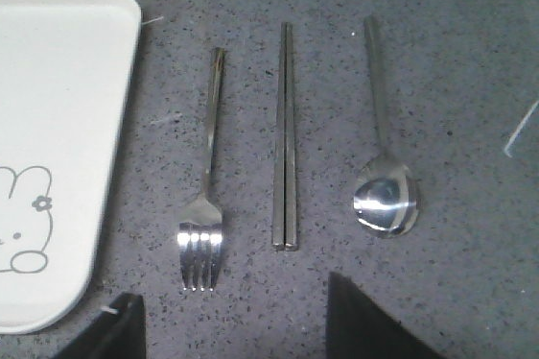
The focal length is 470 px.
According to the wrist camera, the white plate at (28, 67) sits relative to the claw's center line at 3.6 cm up.
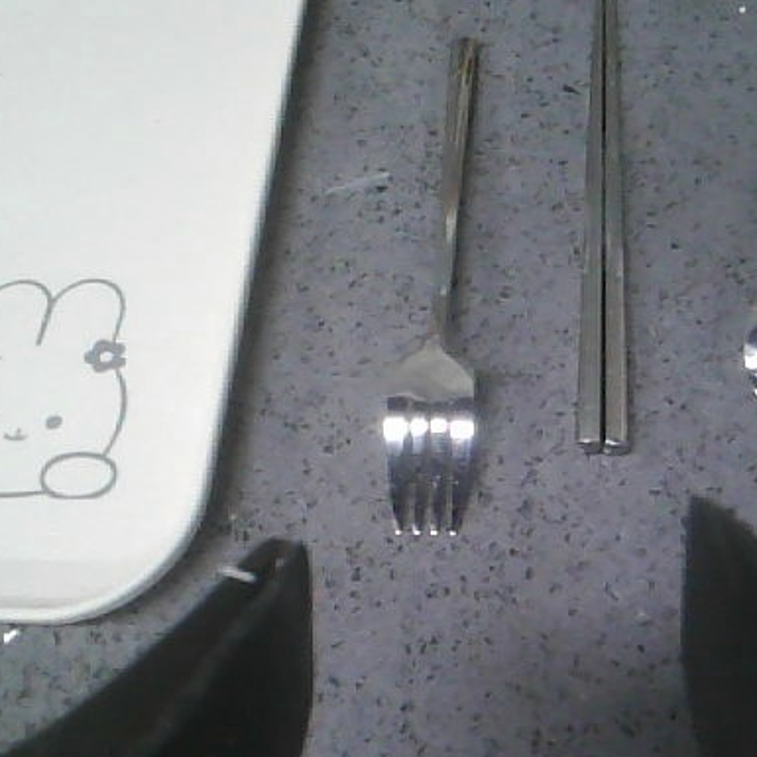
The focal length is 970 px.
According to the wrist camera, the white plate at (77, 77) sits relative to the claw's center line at 3.7 cm up.
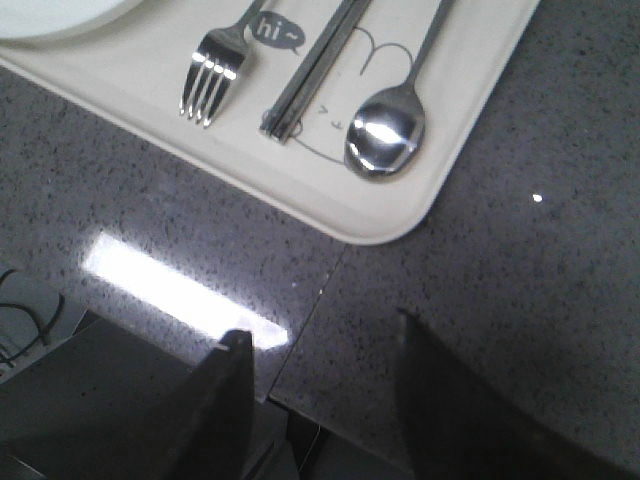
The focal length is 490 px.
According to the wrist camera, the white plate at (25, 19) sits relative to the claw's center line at 8.2 cm up.
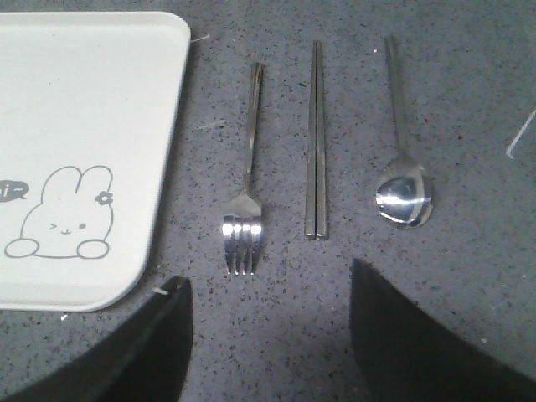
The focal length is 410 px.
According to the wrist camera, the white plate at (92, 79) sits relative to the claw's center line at 3.7 cm up.
